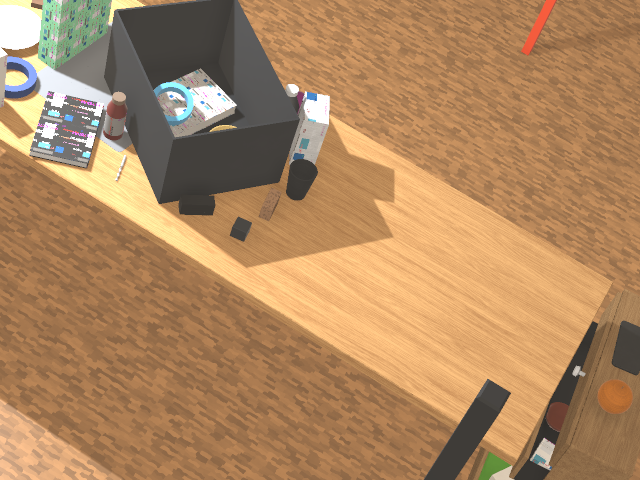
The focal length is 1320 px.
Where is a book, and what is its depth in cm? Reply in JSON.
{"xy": [67, 130], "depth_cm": 300.4}
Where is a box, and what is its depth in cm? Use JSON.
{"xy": [310, 127], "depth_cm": 302.3}
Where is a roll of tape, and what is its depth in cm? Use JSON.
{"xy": [184, 94], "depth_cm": 308.6}
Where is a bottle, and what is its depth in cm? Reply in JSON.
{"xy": [115, 117], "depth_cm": 298.2}
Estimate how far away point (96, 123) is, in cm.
303.7
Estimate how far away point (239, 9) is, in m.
3.094
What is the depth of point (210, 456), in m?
3.544
